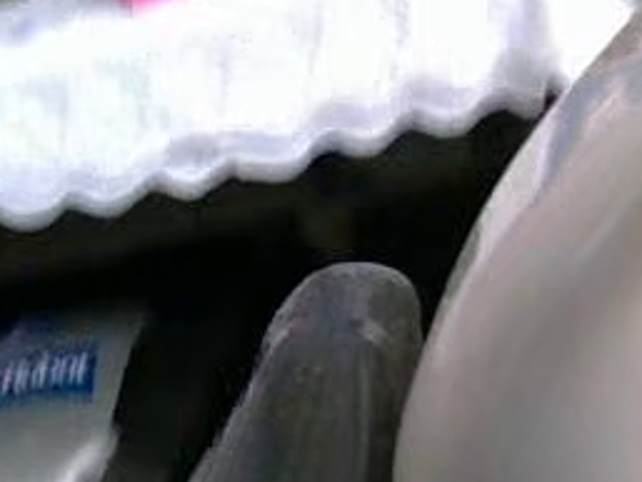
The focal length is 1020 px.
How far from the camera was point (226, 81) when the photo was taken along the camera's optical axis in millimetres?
658

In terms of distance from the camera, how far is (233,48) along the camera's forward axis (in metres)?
0.651

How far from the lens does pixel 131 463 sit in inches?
30.02

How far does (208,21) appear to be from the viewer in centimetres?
65.2

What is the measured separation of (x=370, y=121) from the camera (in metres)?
0.647

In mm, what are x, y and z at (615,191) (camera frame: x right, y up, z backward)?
(22, 4, -75)

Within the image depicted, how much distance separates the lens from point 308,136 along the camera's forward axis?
65.7 centimetres

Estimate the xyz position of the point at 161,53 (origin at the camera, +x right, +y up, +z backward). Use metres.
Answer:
(-0.100, 0.116, -0.661)

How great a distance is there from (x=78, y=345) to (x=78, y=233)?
155mm

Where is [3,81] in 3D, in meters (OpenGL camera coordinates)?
(-0.204, 0.102, -0.686)

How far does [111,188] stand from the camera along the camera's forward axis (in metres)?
0.693

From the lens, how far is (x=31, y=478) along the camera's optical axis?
2.416ft

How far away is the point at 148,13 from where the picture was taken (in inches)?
26.57
